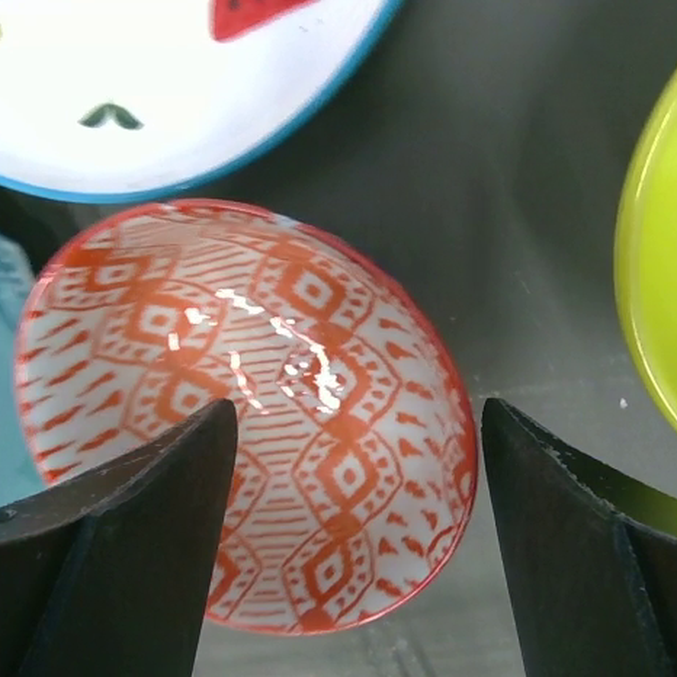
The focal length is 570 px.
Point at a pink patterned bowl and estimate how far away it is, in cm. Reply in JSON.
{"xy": [180, 305], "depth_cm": 16.6}
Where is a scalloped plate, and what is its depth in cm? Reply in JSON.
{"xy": [69, 89], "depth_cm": 16.2}
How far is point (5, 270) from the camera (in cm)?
17.2
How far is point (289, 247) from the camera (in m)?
0.150
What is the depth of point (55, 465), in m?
0.152
